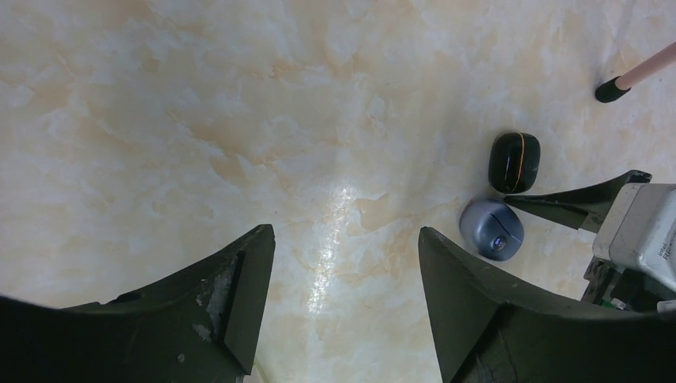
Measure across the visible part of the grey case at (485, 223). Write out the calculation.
True size ~ 5.9 cm
Opposite edges: (468, 206), (515, 253)
Size in the image = sqrt((515 - 468)**2 + (253 - 206)**2) = 66 px
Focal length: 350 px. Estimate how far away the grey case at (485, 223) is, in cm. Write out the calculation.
Distance from the camera = focal length * true size / size in the image = 350 * 5.9 / 66 = 31.3 cm
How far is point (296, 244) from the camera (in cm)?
25.0
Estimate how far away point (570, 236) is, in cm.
37.2
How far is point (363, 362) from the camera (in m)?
0.29
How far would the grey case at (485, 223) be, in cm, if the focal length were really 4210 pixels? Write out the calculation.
Distance from the camera = focal length * true size / size in the image = 4210 * 5.9 / 66 = 376.3 cm
